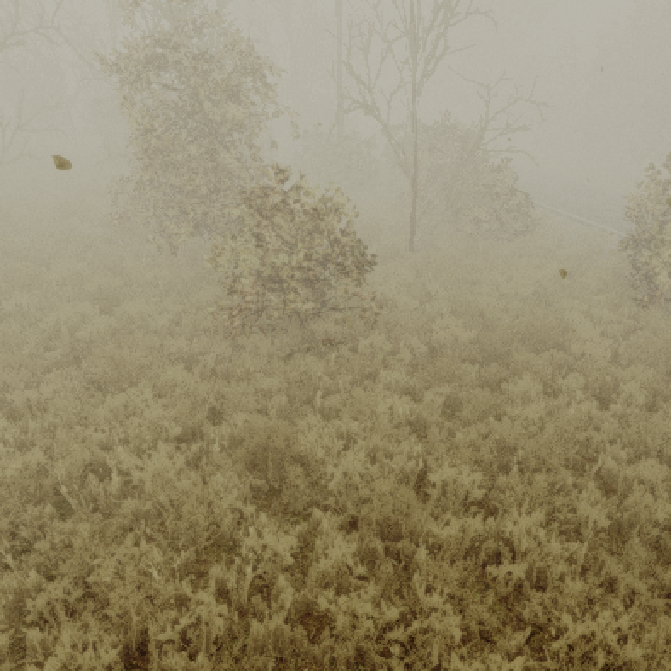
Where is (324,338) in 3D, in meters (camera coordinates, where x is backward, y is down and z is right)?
(-8.95, 0.06, -0.12)

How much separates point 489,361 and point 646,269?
17.0 feet

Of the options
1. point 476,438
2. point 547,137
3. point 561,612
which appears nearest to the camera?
point 561,612

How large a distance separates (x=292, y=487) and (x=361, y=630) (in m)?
1.89

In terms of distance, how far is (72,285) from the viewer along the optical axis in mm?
11490

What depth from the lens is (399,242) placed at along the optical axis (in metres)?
14.5

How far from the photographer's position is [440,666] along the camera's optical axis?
3.89 meters

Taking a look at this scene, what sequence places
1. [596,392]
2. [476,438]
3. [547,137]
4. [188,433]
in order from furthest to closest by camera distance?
[547,137] > [596,392] > [188,433] > [476,438]

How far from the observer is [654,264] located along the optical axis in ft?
33.7

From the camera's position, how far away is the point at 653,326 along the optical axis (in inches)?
382

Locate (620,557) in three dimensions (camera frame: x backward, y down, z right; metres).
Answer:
(-4.55, 2.03, 2.60)

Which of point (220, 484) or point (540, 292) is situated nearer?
point (220, 484)

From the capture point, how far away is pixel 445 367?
24.5ft

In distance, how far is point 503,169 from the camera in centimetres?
1577

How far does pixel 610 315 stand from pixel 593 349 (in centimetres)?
256

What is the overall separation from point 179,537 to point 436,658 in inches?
100

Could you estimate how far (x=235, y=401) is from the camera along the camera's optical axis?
23.6ft

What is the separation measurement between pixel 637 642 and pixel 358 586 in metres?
2.23

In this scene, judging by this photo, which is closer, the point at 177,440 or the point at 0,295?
the point at 177,440

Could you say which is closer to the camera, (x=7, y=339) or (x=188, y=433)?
(x=188, y=433)

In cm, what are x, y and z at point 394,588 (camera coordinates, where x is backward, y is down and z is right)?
(-443, 211, 51)

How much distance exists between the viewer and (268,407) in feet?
23.8

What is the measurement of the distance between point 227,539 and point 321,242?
15.9ft
